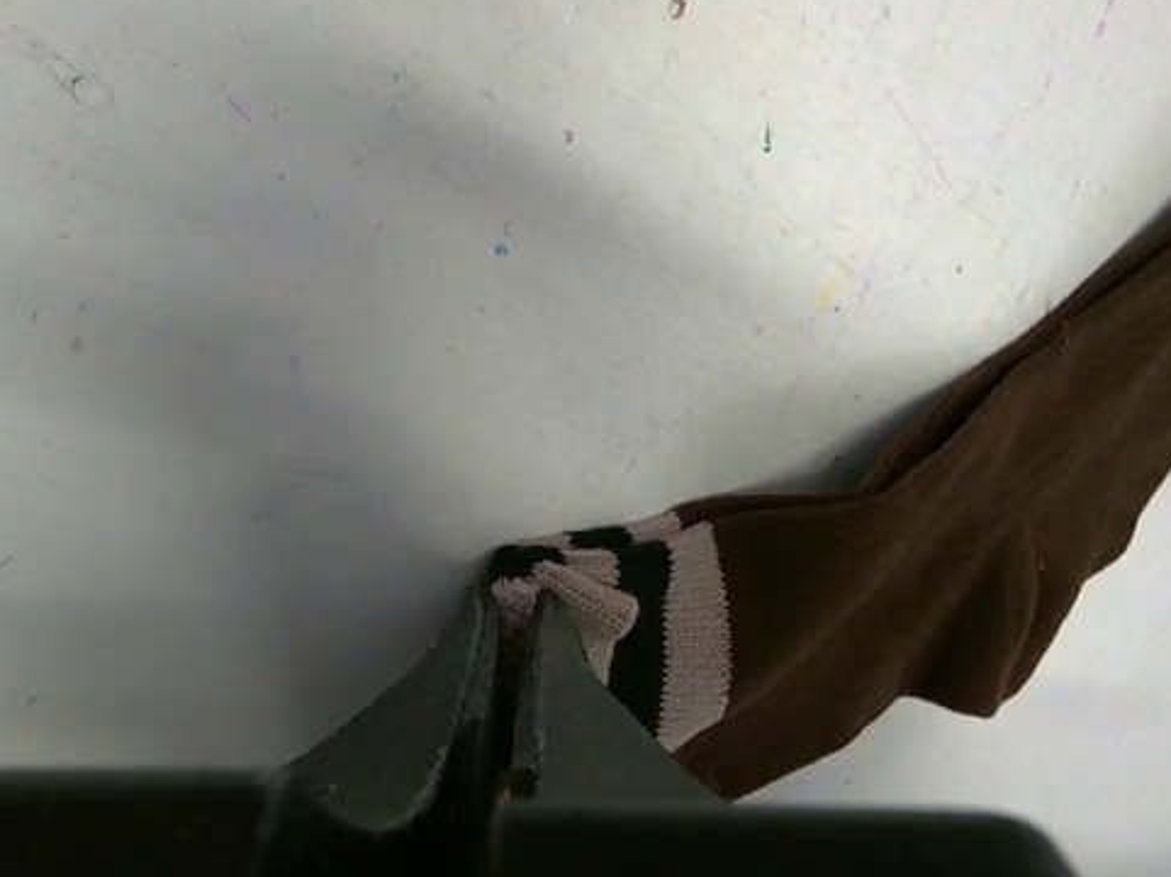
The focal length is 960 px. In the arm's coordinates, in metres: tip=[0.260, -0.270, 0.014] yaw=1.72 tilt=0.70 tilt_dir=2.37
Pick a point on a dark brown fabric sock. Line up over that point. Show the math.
Dark brown fabric sock: pixel (753, 624)
Spot straight below the gripper: (499, 591)
Offset right in the image ≈ 0.045 m
Offset up in the image ≈ -0.016 m
Image right, in the arm's axes = (cos(yaw), sin(yaw)) = (cos(1.72), sin(1.72)) = (-0.149, 0.989)
Image up, in the arm's axes = (-sin(yaw), cos(yaw)) = (-0.989, -0.149)
Move = offset right * image right + offset up * image up = 0.045 * (-0.149, 0.989) + (-0.016) * (-0.989, -0.149) = (0.009, 0.047) m
Goal = tip + move = (0.260, -0.270) + (0.009, 0.047) = (0.269, -0.223) m
Length of the move = sqrt(0.009^2 + 0.047^2) = 0.048 m
Lined up to begin with (within 0.02 m)? 0.048 >= 0.02, so no
